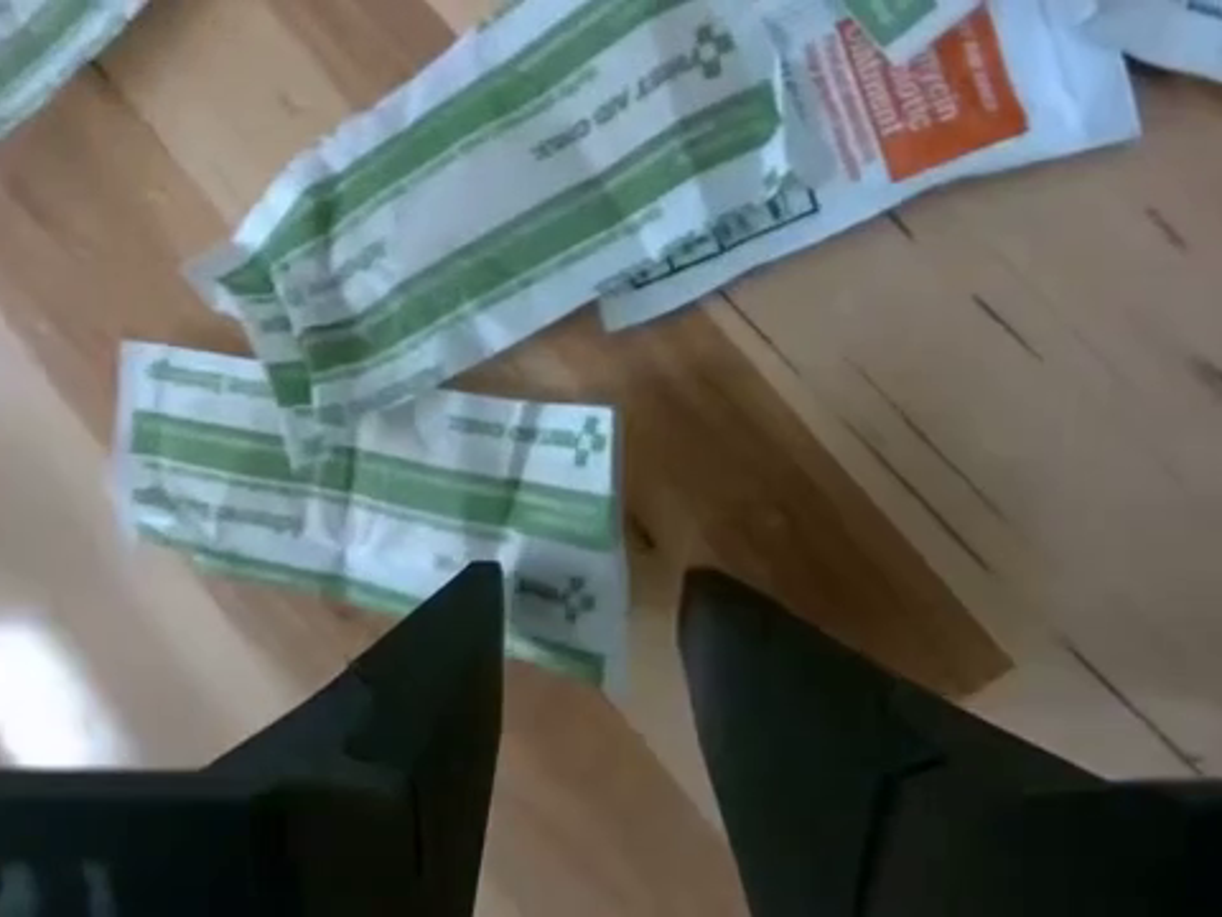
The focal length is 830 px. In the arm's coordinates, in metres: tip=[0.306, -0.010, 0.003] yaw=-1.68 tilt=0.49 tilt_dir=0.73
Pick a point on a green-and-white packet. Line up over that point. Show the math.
Green-and-white packet: at (535, 546)
Going straight down, the gripper lands at: (627, 602)
Gap right in the image: about -0.013 m
Gap up in the image: about 0.008 m
Image right, in the arm's axes = (cos(yaw), sin(yaw)) = (cos(-1.68), sin(-1.68)) = (-0.109, -0.994)
Image up, in the arm's axes = (-sin(yaw), cos(yaw)) = (0.994, -0.109)
Move = gap right * image right + gap up * image up = -0.013 * (-0.109, -0.994) + 0.008 * (0.994, -0.109) = (0.009, 0.012) m
Target = tip + move = (0.306, -0.010) + (0.009, 0.012) = (0.315, 0.002) m
Distance to move = sqrt(0.009^2 + 0.012^2) = 0.015 m
Lined up before moving (within 0.02 m)? 0.015 < 0.02, so yes
